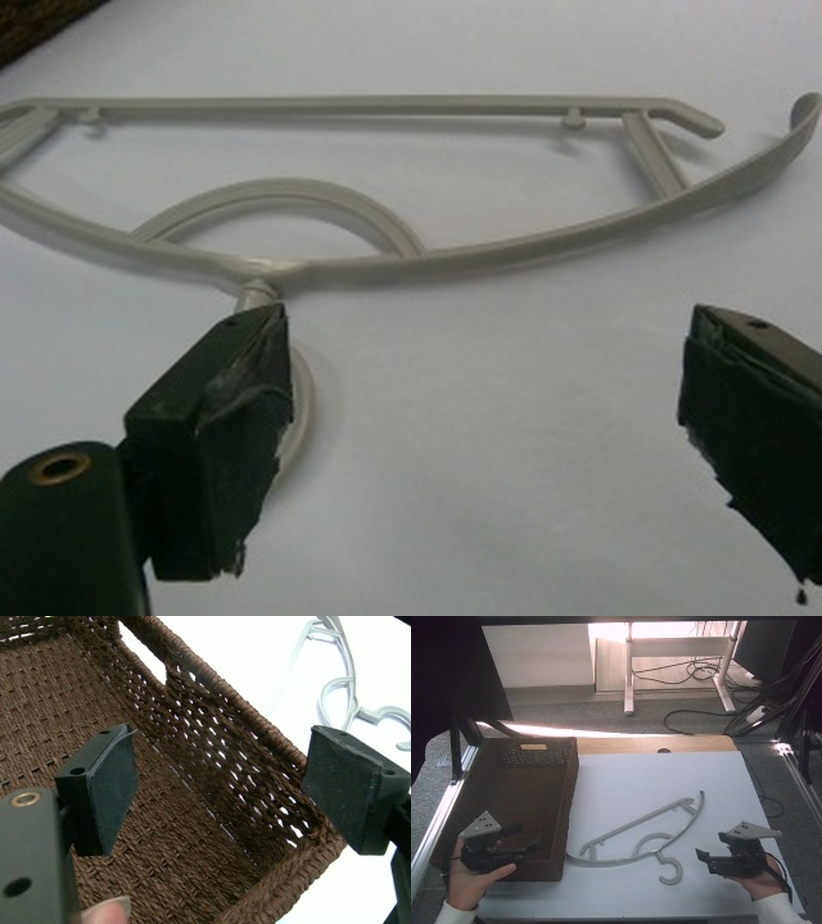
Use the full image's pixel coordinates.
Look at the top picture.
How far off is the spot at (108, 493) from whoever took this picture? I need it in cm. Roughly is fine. 6 centimeters
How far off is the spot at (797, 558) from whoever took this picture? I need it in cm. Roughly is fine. 7 centimeters
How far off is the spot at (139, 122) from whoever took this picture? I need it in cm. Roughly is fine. 28 centimeters
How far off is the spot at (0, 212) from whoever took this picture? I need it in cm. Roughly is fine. 26 centimeters
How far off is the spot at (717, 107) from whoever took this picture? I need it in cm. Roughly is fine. 25 centimeters
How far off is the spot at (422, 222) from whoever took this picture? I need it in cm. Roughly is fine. 23 centimeters
